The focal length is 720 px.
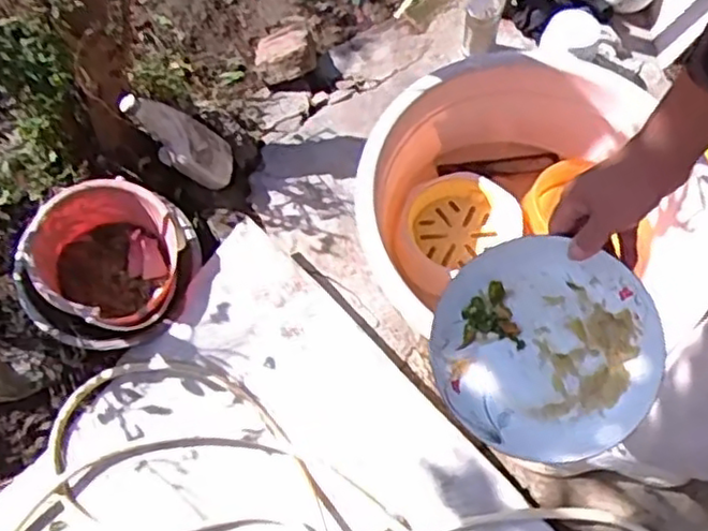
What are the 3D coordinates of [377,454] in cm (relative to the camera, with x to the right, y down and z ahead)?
(3.4, 27.9, 107.4)

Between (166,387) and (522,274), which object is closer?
(522,274)

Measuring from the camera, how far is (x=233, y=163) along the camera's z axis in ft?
4.106

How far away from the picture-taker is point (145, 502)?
3.542 feet

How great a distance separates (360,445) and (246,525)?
0.209 meters

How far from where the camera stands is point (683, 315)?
1091 millimetres

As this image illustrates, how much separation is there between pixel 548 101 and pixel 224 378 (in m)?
0.686

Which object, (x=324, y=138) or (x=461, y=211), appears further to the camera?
(x=324, y=138)

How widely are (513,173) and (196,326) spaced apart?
0.573m

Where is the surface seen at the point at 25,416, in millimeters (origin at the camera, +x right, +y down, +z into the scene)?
(-513, 236, 1127)

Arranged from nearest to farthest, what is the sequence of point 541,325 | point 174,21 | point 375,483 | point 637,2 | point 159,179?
1. point 541,325
2. point 375,483
3. point 159,179
4. point 637,2
5. point 174,21

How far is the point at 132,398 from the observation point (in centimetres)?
111.0

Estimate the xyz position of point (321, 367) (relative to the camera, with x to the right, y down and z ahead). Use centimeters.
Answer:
(-5.0, 15.7, 111.6)

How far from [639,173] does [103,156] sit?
3.006 ft

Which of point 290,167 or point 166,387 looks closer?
point 166,387

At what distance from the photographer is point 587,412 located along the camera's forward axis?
25.60 inches

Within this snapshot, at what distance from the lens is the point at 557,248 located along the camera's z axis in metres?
0.668

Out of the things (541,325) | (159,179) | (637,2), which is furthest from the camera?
(637,2)

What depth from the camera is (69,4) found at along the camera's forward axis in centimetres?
101.2

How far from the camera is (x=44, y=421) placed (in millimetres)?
1144

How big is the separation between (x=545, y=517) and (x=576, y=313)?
0.459 metres

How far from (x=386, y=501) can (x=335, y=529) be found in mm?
91

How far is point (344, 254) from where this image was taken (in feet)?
3.951
